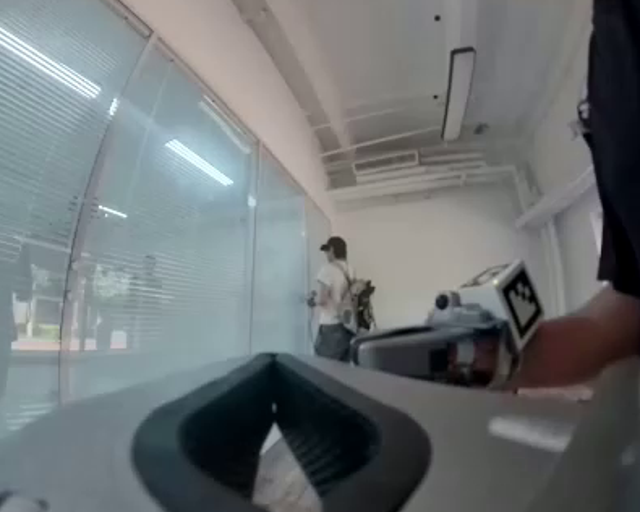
distance camera the point at (373,101)
Use metres. -> Around 2.51 metres.
What's the difference between how far the point at (470,166) is and how far the point at (251,33) is from the camera (metres)? -> Around 1.27 metres.
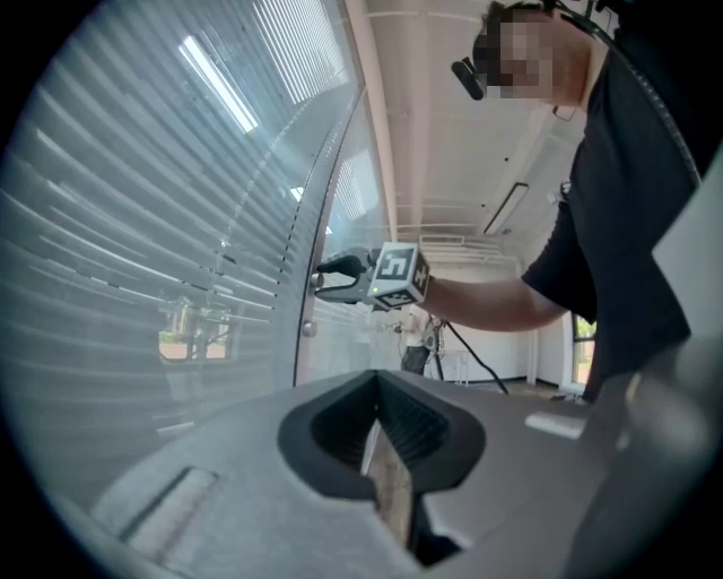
distance camera the point at (304,299)
Use metres. -> Around 0.30 metres.
What's the difference between how far the point at (467,209) is and how far the point at (247,308) is from the camera (metres)? -> Around 2.44 metres.
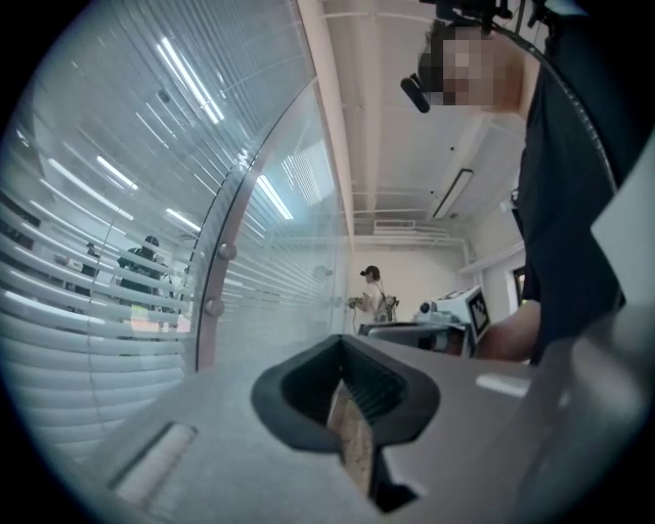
distance camera the point at (287,295)
Use metres. -> Around 0.46 metres.
